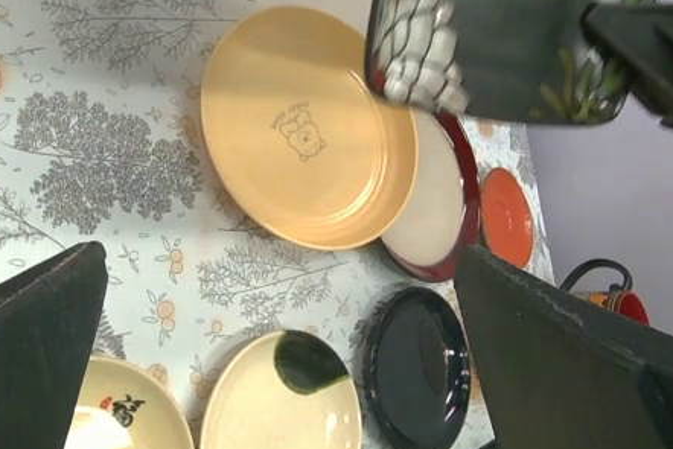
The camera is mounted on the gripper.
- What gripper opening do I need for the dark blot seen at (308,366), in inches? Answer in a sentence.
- The real width of the dark blot seen at (308,366) is roughly 1.8 in.
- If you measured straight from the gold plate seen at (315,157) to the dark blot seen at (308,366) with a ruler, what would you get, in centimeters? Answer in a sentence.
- The distance separating the gold plate seen at (315,157) and the dark blot seen at (308,366) is roughly 16.3 cm.
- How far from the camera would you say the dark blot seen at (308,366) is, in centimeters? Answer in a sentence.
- The camera sees the dark blot seen at (308,366) at a depth of 45.1 cm.
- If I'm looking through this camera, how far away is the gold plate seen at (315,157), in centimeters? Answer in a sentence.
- From the lens, the gold plate seen at (315,157) is about 48.6 cm away.
